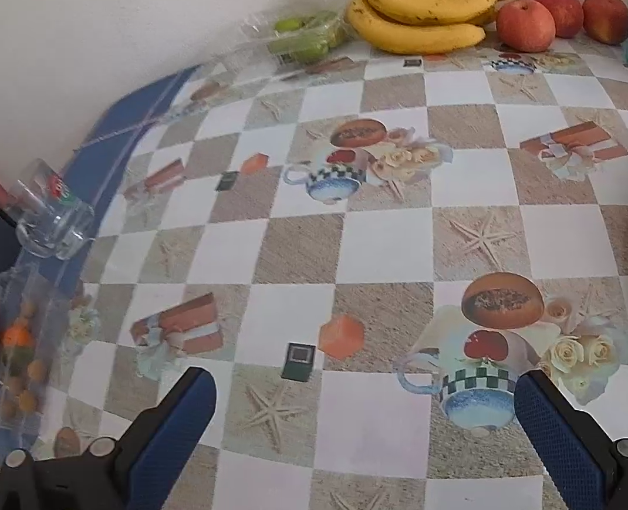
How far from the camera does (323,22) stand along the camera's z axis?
41.9cm

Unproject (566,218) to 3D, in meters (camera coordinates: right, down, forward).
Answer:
(0.182, -0.028, 0.216)

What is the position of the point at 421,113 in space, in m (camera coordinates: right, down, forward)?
(0.099, -0.137, 0.316)

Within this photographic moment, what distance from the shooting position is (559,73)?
0.29m

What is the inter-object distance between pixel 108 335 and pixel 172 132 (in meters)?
0.28

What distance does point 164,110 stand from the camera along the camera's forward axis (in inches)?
20.35

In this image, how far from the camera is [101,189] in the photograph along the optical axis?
1.497 ft

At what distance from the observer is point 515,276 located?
21.0cm

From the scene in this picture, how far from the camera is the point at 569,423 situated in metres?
0.07

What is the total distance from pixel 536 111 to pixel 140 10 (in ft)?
2.20

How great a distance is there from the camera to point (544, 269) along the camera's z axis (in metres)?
0.20

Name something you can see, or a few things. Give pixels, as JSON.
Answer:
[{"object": "clear plastic box", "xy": [13, 350]}, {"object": "glass mug", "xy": [54, 215]}]

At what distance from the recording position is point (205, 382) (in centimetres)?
10.3

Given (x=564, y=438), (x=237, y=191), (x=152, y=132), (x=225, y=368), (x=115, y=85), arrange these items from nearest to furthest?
(x=564, y=438), (x=225, y=368), (x=237, y=191), (x=152, y=132), (x=115, y=85)

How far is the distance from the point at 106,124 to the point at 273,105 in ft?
1.43

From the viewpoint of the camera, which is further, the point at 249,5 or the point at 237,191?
the point at 249,5

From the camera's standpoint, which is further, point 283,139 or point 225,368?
point 283,139

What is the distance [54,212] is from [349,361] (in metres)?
0.41
